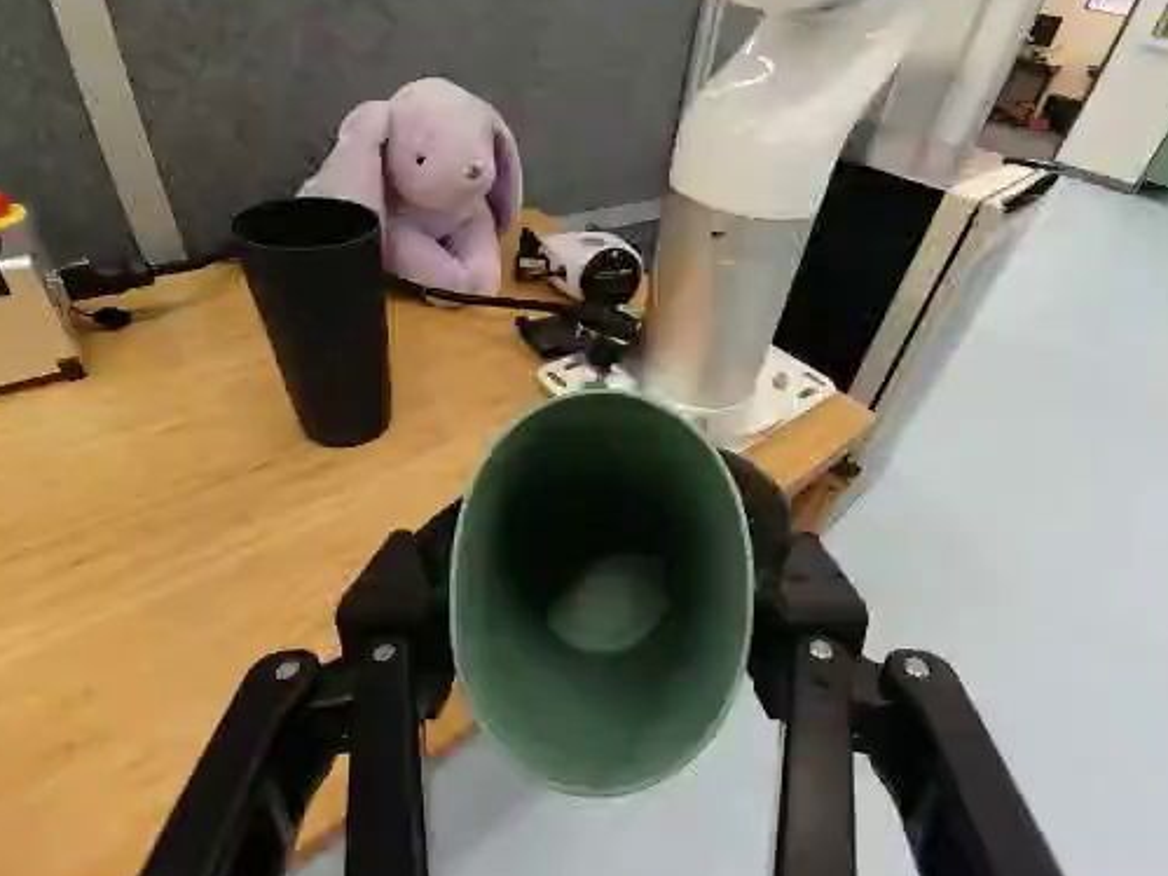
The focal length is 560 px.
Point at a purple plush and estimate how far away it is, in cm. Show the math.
Location: (438, 183)
Endpoints: (341, 127), (509, 233)
Apparent size = √((509 - 341)² + (233 - 127)²) = 199 px
Actual size ≈ 20.9 cm
Distance = focal length · actual size / apparent size = 560 · 20.9 / 199 = 58.8 cm
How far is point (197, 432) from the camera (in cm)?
43.4
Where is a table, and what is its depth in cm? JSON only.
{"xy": [92, 549], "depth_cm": 34.6}
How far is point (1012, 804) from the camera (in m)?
0.091
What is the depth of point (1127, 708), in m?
1.118
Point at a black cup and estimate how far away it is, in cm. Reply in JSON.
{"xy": [324, 322], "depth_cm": 36.6}
